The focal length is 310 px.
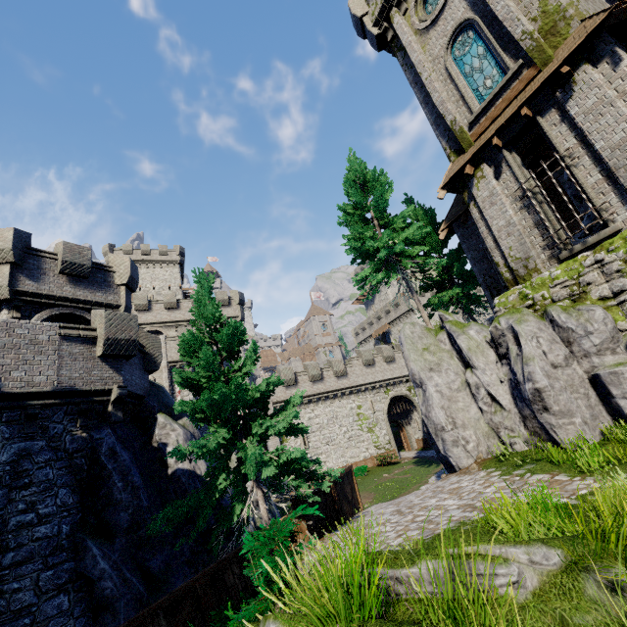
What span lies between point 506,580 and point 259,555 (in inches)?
140

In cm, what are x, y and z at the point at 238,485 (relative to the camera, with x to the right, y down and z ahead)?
(-255, 586, 1068)

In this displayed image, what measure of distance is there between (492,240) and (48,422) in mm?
18094

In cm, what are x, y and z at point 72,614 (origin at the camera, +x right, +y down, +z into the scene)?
(-651, 815, 848)

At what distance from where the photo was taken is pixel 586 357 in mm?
8734

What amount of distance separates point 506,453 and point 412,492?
41.4 feet

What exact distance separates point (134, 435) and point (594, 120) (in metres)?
19.9

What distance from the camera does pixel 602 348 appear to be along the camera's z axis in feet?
28.0

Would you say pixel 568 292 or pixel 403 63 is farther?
pixel 403 63

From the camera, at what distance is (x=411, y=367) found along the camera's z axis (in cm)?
1321

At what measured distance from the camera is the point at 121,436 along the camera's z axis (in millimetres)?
12289

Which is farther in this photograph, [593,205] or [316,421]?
[316,421]

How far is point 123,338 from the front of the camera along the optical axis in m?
12.9

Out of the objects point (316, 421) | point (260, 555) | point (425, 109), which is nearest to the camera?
point (260, 555)

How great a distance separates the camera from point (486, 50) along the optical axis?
503 inches

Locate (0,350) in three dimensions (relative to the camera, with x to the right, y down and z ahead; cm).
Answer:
(-1025, 120, 1027)

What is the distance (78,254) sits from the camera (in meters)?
17.1

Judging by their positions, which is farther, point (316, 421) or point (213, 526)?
point (316, 421)

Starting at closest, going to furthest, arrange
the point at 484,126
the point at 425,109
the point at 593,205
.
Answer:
1. the point at 593,205
2. the point at 484,126
3. the point at 425,109

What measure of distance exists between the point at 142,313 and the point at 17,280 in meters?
21.2

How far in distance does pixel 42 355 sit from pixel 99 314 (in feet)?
7.93

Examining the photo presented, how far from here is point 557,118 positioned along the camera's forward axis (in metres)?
10.6

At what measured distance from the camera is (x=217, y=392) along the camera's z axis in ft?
32.0
